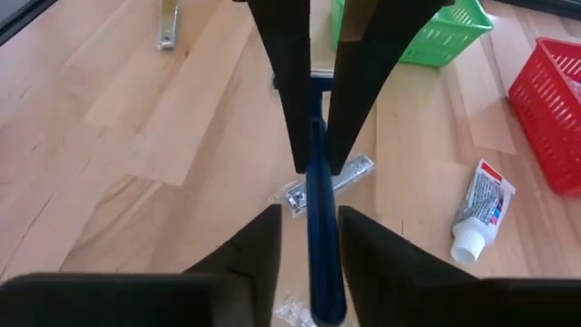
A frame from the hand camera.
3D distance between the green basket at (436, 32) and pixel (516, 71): 0.143 metres.
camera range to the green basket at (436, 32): 0.281 metres.
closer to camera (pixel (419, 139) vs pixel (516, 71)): Pixel (419, 139).
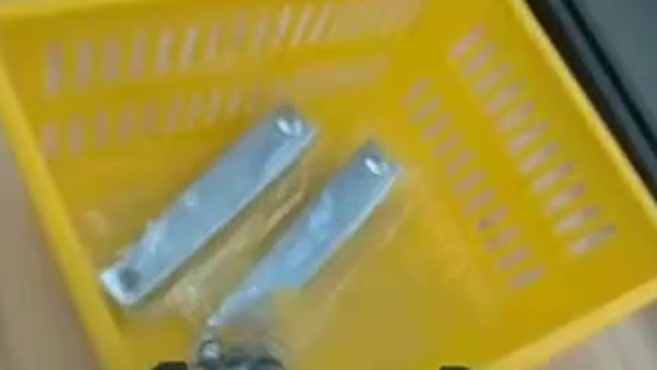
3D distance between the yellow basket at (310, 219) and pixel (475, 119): 0.065 metres.
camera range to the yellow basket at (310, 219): 0.206 metres.
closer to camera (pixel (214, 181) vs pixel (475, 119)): Pixel (214, 181).
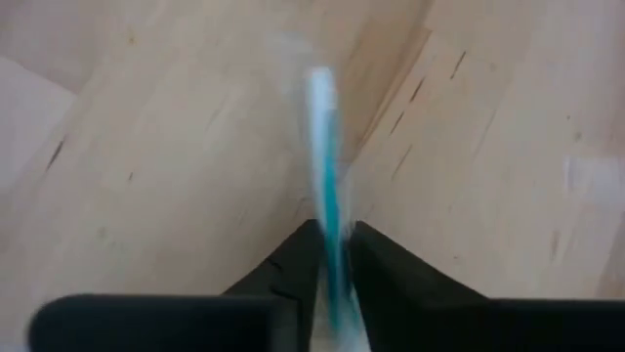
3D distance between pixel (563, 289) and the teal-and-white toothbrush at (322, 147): 0.105 metres.
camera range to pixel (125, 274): 0.095 metres.
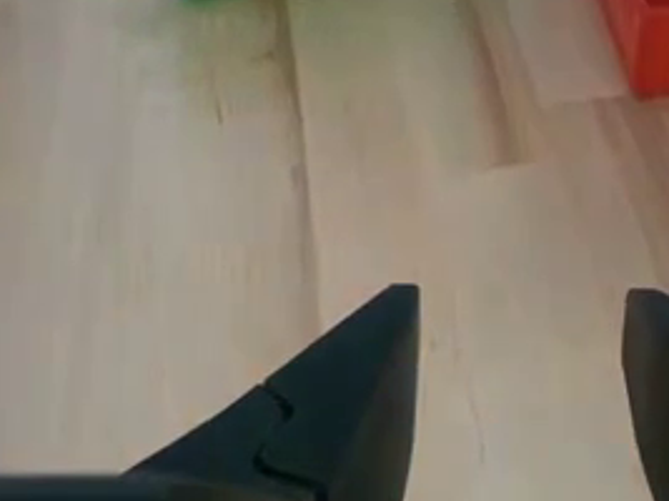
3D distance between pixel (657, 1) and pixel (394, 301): 0.264 metres.
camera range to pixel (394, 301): 0.100 metres.
